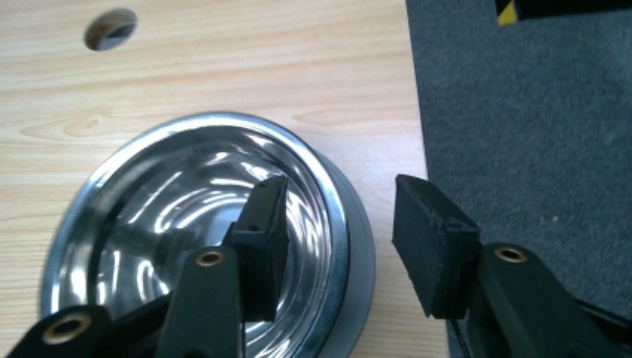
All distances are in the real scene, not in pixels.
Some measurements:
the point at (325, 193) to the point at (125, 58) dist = 22.9 centimetres
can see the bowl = Yes
